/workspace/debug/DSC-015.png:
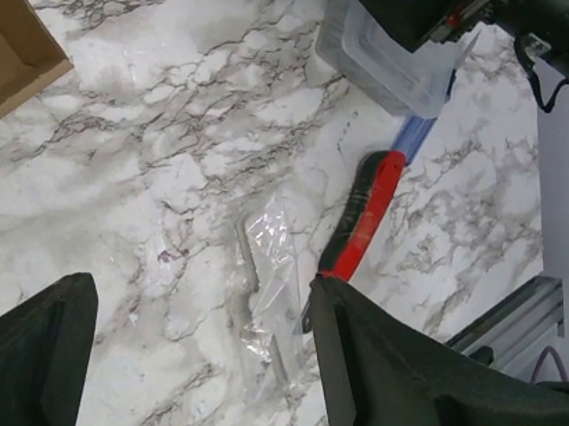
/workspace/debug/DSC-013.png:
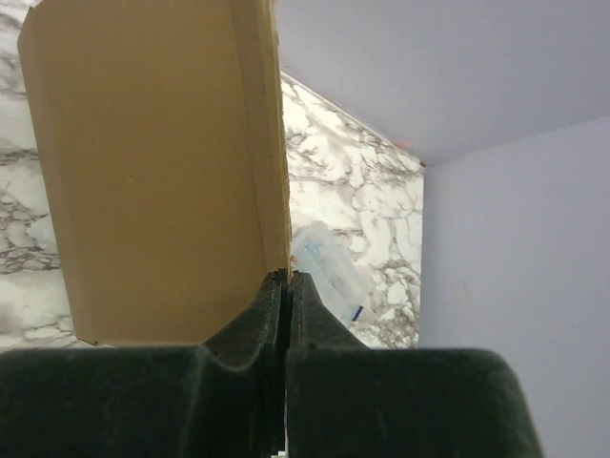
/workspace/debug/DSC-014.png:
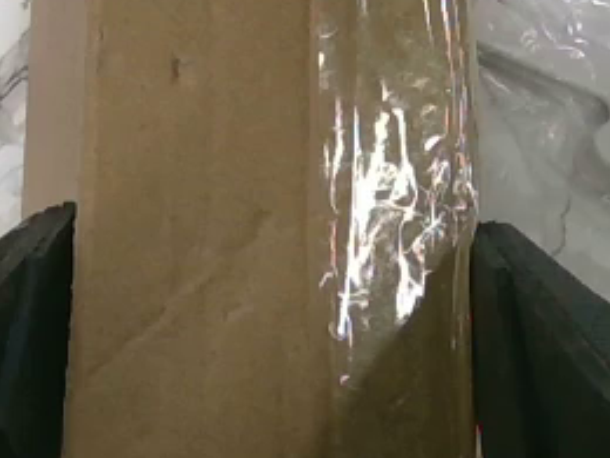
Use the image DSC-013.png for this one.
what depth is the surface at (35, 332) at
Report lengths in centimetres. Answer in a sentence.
In camera coordinates, the surface at (35, 332) has a depth of 31.7 cm.
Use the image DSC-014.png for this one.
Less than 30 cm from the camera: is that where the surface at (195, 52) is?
yes
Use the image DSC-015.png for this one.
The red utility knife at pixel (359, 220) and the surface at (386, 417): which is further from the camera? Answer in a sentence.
Out of the red utility knife at pixel (359, 220) and the surface at (386, 417), the one further from the camera is the red utility knife at pixel (359, 220).
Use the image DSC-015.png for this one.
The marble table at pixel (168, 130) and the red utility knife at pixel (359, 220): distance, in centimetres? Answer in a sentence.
The red utility knife at pixel (359, 220) lies at a distance from the marble table at pixel (168, 130) of about 19.5 cm.
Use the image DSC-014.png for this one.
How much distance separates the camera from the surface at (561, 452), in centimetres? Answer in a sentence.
The distance from the camera to the surface at (561, 452) is 9.5 cm.
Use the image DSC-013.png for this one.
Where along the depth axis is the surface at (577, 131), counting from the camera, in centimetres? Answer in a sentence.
The estimated depth of the surface at (577, 131) from the camera is 60.2 cm.
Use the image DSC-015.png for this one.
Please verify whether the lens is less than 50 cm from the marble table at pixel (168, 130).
yes
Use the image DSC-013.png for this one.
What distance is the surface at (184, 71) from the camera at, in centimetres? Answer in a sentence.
In camera coordinates, the surface at (184, 71) has a depth of 15.7 cm.
